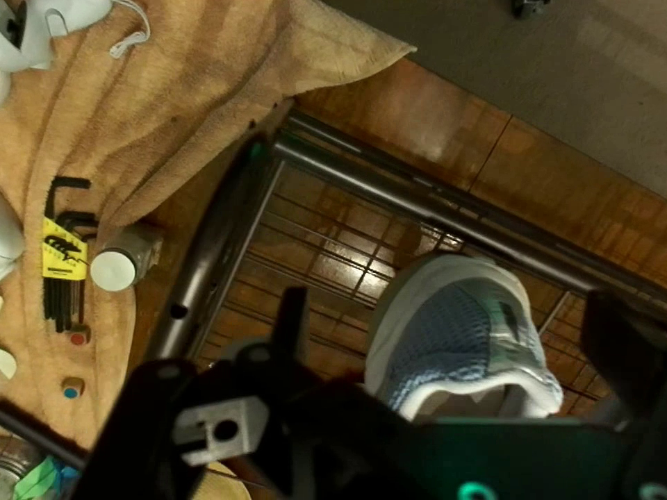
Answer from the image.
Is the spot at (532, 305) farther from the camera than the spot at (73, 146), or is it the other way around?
the spot at (532, 305)

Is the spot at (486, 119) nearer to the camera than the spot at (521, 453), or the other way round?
the spot at (521, 453)

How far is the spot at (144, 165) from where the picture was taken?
56.3 cm

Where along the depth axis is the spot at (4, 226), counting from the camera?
54.0 cm

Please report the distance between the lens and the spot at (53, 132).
54.1 cm

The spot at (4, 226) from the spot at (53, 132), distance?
11.0 cm

